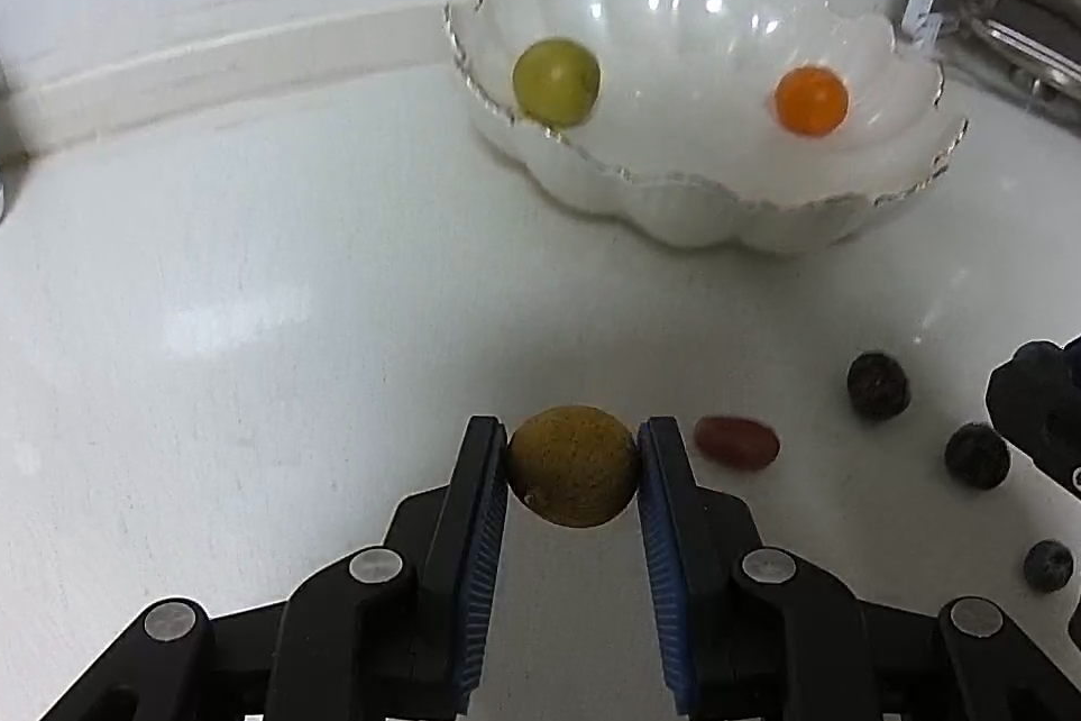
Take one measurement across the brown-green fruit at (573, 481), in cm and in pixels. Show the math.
Physical span: about 2.1 cm
Opposite edges: (573, 405), (573, 527)
Span in pixels = 527 - 405 = 122 px
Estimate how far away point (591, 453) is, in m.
0.109
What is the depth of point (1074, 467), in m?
0.104
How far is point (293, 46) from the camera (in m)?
0.397
